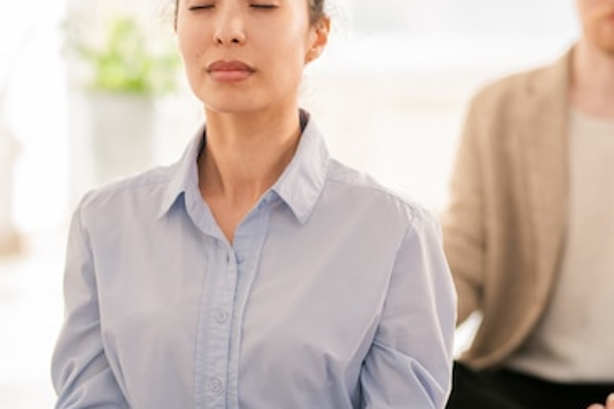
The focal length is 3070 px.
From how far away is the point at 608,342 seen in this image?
18.4 feet

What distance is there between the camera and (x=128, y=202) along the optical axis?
3819 millimetres

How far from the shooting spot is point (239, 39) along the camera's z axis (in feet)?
11.8

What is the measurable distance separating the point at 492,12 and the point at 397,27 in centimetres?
49

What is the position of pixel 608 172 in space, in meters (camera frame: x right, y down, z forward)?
(0.57, -0.06, 5.77)

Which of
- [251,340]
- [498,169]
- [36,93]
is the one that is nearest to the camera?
[251,340]

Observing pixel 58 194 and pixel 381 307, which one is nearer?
pixel 381 307

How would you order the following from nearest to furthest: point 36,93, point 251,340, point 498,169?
point 251,340
point 498,169
point 36,93

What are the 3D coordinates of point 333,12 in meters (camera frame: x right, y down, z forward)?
(0.04, -0.25, 4.05)

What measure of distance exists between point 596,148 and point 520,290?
303 millimetres

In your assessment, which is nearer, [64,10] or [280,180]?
[280,180]

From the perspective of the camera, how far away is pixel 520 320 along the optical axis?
18.9 ft

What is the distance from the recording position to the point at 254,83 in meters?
3.64

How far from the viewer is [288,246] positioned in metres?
3.68

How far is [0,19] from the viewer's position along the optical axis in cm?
1222

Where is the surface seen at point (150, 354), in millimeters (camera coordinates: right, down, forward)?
(-184, 176, 3605)

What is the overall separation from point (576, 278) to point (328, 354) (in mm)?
2234

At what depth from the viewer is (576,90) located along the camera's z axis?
5.95 meters

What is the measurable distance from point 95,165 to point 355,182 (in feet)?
31.4

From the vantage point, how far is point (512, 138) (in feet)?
19.2

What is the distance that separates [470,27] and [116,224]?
11.5 metres

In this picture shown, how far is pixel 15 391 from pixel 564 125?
2.39 m
